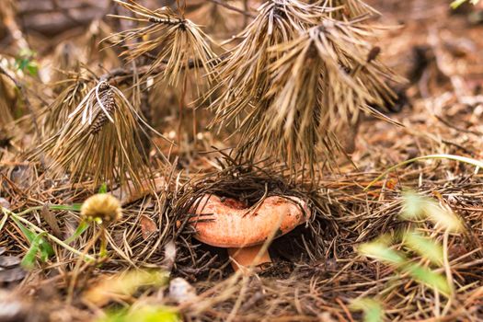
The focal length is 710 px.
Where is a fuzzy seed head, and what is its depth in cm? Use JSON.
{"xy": [101, 209], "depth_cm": 41.3}
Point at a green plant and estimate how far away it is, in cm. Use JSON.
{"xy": [412, 250], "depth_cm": 46.3}
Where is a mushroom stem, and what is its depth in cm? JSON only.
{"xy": [247, 257], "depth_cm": 48.1}
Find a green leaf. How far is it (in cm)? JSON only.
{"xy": [34, 236], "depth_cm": 47.7}
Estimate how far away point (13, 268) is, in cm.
46.4
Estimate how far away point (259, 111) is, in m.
0.49
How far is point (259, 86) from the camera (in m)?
0.48
